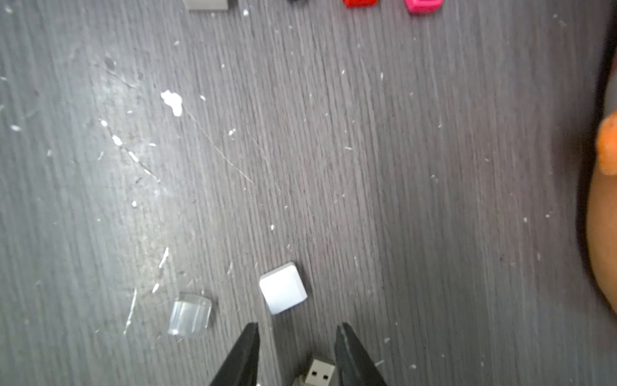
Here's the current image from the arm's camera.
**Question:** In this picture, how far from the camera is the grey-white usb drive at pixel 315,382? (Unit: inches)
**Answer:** 4

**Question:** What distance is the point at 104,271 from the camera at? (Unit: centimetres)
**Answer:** 10

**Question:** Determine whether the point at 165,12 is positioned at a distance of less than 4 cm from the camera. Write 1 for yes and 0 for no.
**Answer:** 0

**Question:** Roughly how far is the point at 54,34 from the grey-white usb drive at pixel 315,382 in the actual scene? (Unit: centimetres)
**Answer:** 18

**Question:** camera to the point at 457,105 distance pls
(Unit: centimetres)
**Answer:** 12

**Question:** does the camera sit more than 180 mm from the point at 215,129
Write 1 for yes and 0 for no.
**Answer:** 0

